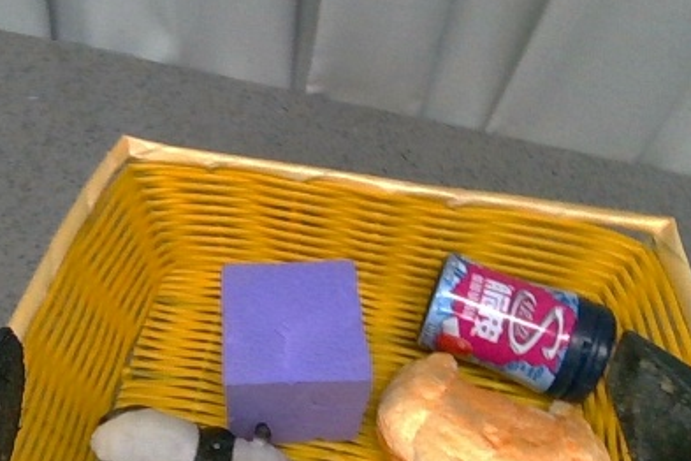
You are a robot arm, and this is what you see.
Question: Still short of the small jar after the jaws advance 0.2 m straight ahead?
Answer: No.

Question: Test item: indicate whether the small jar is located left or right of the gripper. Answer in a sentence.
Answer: Pretty sure it's right.

